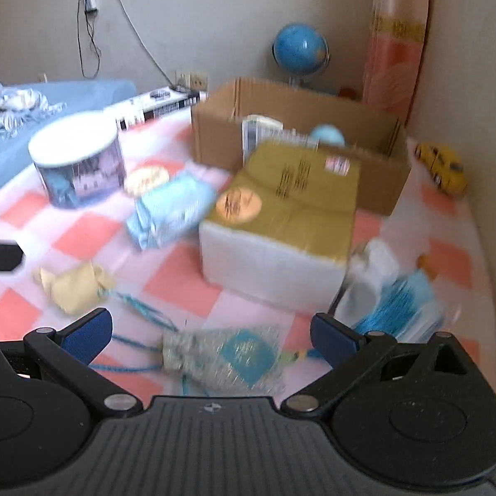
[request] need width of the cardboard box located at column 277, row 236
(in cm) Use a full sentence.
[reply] Side to side, the width of the cardboard box located at column 277, row 236 is about 9.2cm.
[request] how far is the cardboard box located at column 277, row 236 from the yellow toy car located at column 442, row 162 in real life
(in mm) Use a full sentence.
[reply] The straight-line distance between the yellow toy car located at column 442, row 162 and the cardboard box located at column 277, row 236 is 319mm.
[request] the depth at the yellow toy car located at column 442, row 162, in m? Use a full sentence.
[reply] The estimated depth of the yellow toy car located at column 442, row 162 from the camera is 0.319m.
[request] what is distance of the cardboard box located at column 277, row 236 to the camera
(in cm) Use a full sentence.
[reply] The estimated depth of the cardboard box located at column 277, row 236 from the camera is 18.2cm.
